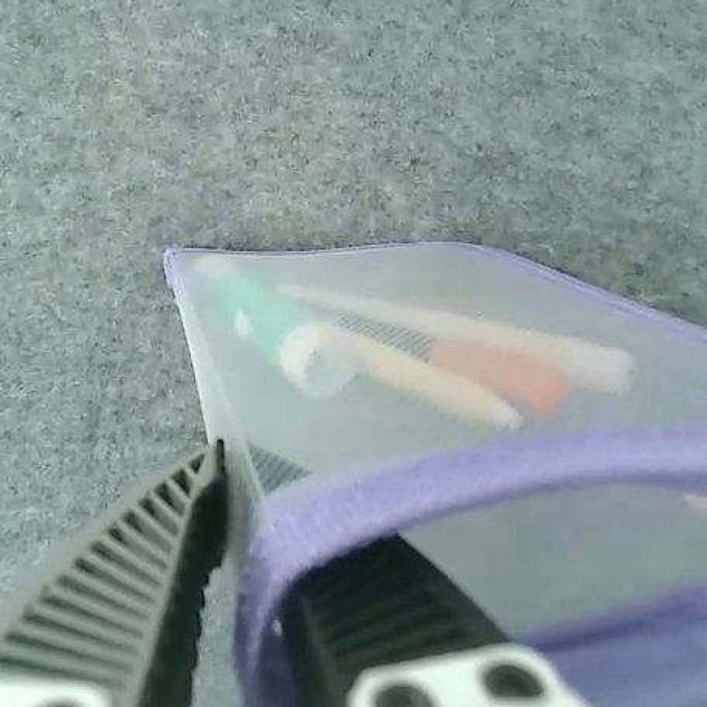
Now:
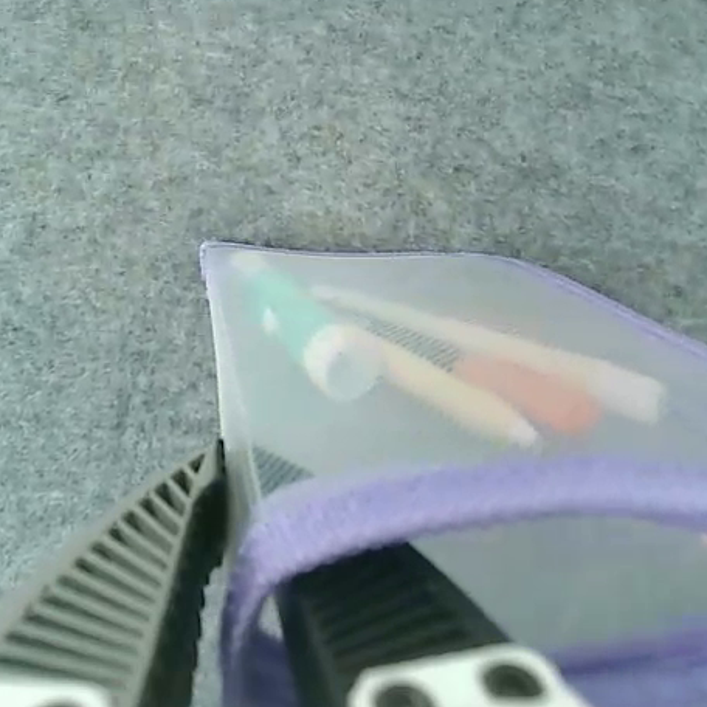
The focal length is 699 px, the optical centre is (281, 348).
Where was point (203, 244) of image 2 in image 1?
[166, 251]
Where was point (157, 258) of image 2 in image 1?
[119, 268]
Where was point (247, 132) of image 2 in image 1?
[203, 138]
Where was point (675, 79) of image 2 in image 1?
[625, 60]
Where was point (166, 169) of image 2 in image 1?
[125, 180]
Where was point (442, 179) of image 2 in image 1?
[399, 172]
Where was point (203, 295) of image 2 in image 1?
[169, 302]
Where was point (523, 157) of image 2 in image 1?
[479, 146]
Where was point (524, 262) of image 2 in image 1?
[486, 248]
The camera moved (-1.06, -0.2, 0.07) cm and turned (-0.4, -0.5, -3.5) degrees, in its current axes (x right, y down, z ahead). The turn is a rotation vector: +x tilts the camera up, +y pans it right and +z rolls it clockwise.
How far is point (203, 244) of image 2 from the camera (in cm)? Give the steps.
In image 1: (166, 251)
Lens distortion: small
Corrected for the turn = (166, 251) rotated by (0.4, 0.5, 3.5) degrees = (178, 240)
Parallax in x = 178 - 203 = -25 px
Pixels from centre = 178 - 281 = -103 px
Depth = (focal length * move right - pixels from centre * move ahead) / parallax = (699 * (-1.06) - (-103) * 0.07) / (-25) = (-740.94 - (-7.21)) / (-25) = -733.73 / (-25) = 29.3 cm
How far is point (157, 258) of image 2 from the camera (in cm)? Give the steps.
In image 1: (119, 268)
Lens distortion: small
Corrected for the turn = (119, 268) rotated by (0.4, 0.5, 3.5) degrees = (131, 254)
Parallax in x = 131 - 157 = -26 px
Pixels from centre = 131 - 281 = -150 px
Depth = (focal length * move right - pixels from centre * move ahead) / parallax = (699 * (-1.06) - (-150) * 0.07) / (-26) = (-740.94 - (-10.5)) / (-26) = -730.44 / (-26) = 28.1 cm
